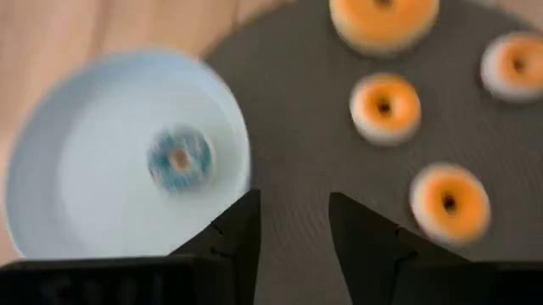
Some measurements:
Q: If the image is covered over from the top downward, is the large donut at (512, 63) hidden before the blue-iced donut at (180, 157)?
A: yes
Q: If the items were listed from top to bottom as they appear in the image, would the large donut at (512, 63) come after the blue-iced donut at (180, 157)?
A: no
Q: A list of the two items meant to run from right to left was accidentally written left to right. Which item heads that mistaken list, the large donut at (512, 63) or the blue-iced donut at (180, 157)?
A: the blue-iced donut
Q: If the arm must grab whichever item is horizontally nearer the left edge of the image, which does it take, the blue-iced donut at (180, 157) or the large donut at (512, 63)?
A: the blue-iced donut
